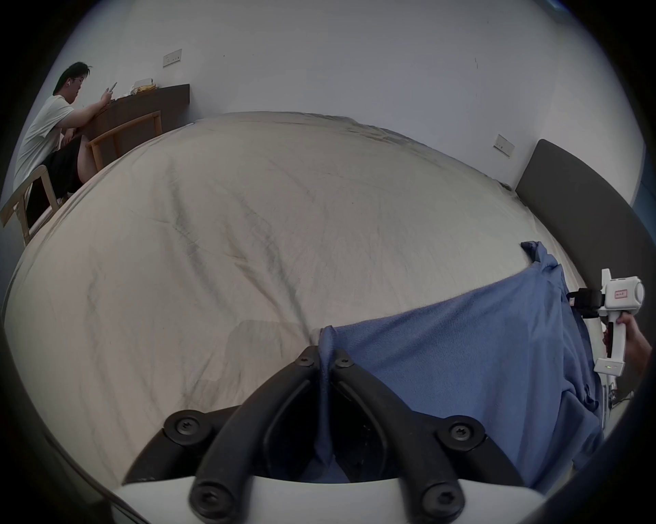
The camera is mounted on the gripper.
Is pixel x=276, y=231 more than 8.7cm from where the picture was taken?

Yes

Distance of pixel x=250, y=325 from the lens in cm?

Roughly 11.3cm

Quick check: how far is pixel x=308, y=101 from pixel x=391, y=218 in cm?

Roughly 99.8cm

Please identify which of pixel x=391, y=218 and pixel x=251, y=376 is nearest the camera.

Pixel x=251, y=376

